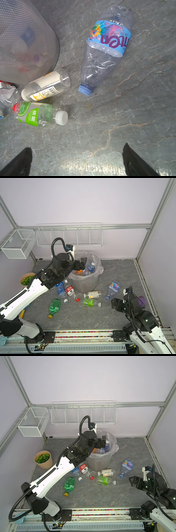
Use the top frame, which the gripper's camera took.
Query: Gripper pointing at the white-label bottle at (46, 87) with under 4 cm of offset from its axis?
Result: no
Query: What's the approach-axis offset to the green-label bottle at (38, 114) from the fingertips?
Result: 15.7 cm
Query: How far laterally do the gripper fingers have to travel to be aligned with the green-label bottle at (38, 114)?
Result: left 9.4 cm
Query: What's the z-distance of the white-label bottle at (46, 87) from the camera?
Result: 28.1 cm
